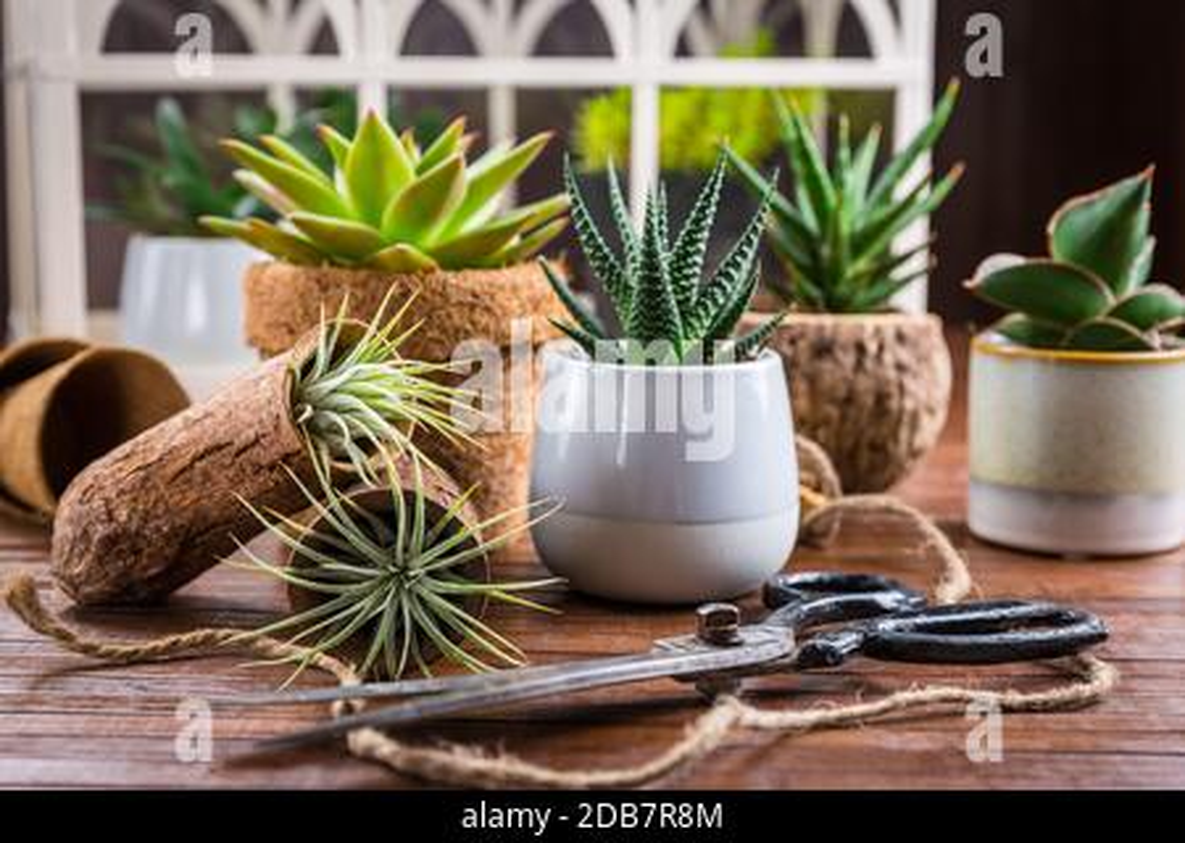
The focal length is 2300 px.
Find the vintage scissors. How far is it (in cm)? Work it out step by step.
Pixel: (741, 654)
Opposite edges: (219, 702), (1088, 615)
Span in the image = √((1088 - 219)² + (702 - 615)²) = 873 px
Physical span ≈ 20.3 cm
Distance from the camera = focal length · physical span / span in the image = 2300 · 20.3 / 873 = 53.5 cm
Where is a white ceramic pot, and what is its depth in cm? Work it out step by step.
Pixel: (664, 478)
Opposite edges: (535, 449), (796, 507)
Span in the image = √((796 - 535)² + (507 - 449)²) = 267 px
Physical span ≈ 6.7 cm
Distance from the camera = focal length · physical span / span in the image = 2300 · 6.7 / 267 = 57.7 cm
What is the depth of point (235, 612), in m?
0.586
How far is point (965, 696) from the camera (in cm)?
51.7
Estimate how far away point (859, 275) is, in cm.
71.0
